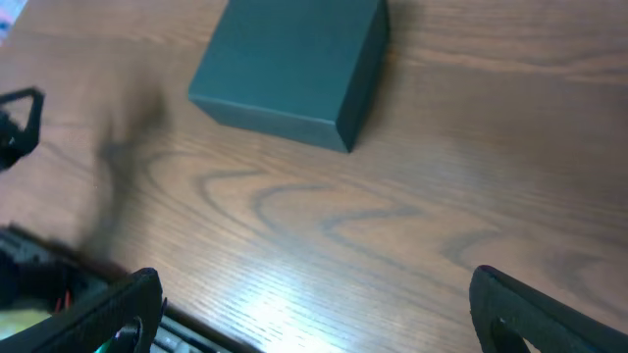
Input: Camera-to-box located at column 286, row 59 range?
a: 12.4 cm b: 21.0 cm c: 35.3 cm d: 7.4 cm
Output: c: 35.3 cm
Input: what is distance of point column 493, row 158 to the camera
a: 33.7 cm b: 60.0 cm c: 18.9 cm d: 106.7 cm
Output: a: 33.7 cm
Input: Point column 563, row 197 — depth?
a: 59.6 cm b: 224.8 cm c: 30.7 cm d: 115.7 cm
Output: c: 30.7 cm
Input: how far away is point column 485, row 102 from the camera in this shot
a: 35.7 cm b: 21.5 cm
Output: a: 35.7 cm
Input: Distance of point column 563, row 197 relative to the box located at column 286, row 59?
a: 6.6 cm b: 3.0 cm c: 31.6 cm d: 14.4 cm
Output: c: 31.6 cm
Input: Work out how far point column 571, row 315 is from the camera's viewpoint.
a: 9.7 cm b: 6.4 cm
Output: b: 6.4 cm
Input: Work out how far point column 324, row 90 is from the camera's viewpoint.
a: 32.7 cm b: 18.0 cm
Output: a: 32.7 cm
